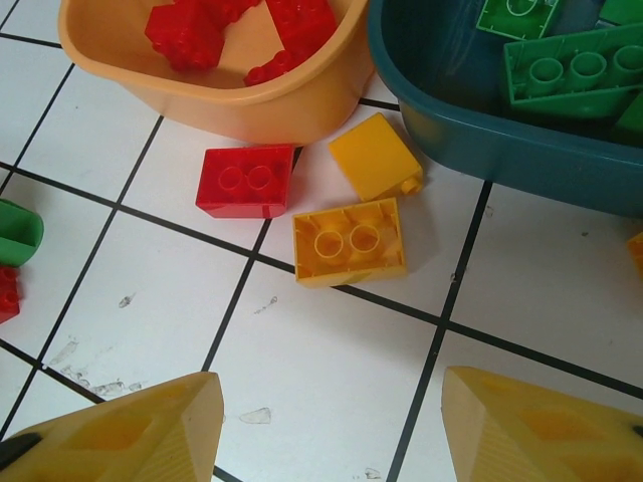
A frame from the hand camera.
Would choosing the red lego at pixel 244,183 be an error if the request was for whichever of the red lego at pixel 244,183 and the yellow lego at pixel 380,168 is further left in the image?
no
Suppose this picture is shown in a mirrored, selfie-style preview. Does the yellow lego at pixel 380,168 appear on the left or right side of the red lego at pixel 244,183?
left
